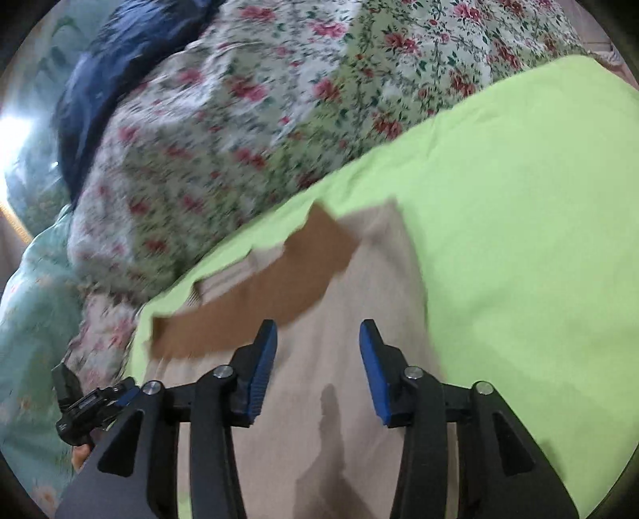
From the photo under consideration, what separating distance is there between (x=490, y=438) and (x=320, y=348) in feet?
0.554

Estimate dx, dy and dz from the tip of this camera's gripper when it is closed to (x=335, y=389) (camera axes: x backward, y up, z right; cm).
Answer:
(-3.8, -5.8, 1.2)

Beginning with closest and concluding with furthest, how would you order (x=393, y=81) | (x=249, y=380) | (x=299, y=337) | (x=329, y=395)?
(x=249, y=380), (x=329, y=395), (x=299, y=337), (x=393, y=81)

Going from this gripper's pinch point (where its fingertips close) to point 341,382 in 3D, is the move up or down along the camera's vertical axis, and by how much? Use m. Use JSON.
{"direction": "down", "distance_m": 0.053}

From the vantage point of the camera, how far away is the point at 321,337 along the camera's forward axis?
0.693 ft

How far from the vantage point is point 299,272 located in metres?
0.261

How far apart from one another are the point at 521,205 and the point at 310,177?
1.013 feet

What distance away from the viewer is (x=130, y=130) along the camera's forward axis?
28.6 centimetres

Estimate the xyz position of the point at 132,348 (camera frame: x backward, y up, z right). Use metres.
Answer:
(-0.526, -0.245, -0.533)

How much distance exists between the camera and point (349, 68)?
0.885 ft

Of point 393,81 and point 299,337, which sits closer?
point 299,337

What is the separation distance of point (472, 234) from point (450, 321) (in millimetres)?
77

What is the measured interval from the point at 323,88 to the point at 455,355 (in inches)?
13.92

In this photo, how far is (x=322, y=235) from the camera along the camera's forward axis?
250mm

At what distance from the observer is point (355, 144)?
13.48 inches

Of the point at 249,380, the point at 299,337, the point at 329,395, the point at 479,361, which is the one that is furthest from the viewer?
the point at 299,337

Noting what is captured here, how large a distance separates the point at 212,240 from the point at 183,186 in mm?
127

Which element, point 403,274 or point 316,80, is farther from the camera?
point 316,80

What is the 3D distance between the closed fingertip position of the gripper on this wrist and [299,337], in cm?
10.4

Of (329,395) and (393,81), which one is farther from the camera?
(393,81)

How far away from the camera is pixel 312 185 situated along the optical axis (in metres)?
0.390

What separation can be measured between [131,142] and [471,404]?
1.685 feet

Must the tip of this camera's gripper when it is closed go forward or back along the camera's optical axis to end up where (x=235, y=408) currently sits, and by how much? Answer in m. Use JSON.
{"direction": "back", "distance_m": 0.064}

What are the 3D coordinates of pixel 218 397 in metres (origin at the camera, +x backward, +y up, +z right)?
(-0.064, -0.042, -0.031)

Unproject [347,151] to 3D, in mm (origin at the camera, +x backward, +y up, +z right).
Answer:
(-350, 172, 46)

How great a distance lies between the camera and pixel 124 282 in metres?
0.557

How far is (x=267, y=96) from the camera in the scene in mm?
288
